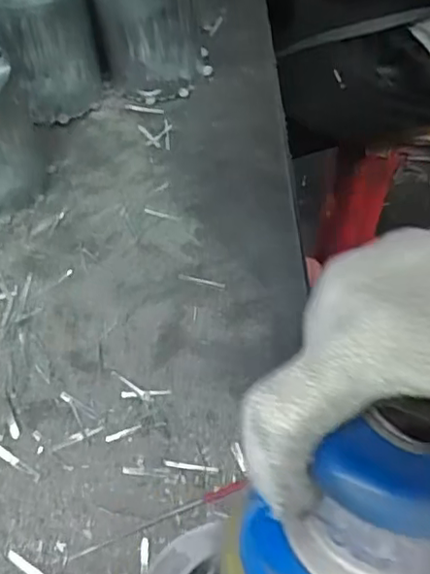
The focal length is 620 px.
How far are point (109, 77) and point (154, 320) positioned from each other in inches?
10.44

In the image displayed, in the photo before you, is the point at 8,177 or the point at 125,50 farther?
the point at 125,50

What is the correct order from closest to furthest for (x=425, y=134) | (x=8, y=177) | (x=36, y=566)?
(x=36, y=566)
(x=8, y=177)
(x=425, y=134)

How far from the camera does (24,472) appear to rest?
1.275ft

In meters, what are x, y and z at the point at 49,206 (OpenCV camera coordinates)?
(-0.135, -0.066, 0.505)

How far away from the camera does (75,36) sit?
515mm

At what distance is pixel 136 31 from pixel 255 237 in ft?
0.67

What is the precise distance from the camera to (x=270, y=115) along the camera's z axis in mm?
548

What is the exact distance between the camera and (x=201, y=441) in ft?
1.28

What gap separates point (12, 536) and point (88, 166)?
293 millimetres

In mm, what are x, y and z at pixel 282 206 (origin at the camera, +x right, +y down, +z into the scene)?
(55, -65, 495)

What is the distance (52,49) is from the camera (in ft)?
1.66

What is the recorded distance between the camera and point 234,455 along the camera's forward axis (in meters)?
0.39

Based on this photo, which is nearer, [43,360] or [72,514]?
[72,514]

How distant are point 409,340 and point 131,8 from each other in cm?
41.0

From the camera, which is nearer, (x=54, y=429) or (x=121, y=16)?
(x=54, y=429)

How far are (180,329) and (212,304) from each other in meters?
0.03

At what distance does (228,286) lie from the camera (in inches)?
17.94

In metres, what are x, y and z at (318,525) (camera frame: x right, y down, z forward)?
(0.036, 0.083, 0.215)

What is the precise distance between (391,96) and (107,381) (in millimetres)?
560

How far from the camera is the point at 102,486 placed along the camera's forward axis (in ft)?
1.25

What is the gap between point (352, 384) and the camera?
0.639 feet

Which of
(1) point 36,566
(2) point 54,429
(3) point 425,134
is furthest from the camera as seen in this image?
(3) point 425,134
